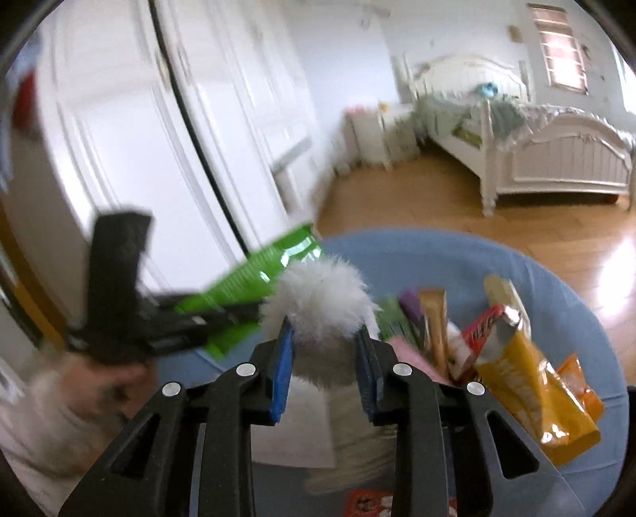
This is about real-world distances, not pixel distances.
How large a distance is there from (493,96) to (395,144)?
4.956ft

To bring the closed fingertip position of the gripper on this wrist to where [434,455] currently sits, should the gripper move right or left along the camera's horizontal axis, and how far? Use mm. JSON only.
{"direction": "right", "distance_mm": 28}

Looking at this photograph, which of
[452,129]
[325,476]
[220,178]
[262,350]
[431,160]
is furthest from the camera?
[431,160]

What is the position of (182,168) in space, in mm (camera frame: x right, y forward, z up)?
(-373, 554, 267)

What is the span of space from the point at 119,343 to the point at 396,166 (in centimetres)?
263.1

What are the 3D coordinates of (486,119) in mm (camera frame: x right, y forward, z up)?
(873, 894, 768)

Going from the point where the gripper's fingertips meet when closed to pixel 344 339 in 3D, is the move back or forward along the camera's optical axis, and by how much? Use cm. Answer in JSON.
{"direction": "back", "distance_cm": 2.1}

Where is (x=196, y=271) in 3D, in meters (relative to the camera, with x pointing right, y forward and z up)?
(-0.329, 0.597, -0.012)

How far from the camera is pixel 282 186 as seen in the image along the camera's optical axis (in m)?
1.134

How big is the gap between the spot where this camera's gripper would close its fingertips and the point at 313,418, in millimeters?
132

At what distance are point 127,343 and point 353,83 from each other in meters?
2.973

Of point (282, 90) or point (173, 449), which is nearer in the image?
point (173, 449)

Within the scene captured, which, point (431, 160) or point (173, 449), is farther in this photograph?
point (431, 160)

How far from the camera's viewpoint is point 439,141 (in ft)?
6.451

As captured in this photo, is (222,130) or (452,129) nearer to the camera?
(222,130)

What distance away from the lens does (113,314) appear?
101mm

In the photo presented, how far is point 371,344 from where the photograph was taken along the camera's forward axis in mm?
97

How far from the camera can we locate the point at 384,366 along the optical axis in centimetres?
8.4

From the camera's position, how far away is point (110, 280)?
100 mm

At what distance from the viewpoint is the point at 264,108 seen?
101.8cm

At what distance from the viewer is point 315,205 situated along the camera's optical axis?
1.709m

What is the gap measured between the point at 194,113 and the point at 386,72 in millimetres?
2833

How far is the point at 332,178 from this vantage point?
7.783ft

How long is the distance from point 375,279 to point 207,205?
0.564 metres

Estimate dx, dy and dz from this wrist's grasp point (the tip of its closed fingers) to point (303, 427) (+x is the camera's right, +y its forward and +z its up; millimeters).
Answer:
(-16, 69, -116)

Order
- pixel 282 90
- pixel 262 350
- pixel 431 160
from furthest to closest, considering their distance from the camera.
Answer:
pixel 431 160 > pixel 282 90 > pixel 262 350

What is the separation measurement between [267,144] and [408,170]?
1.600m
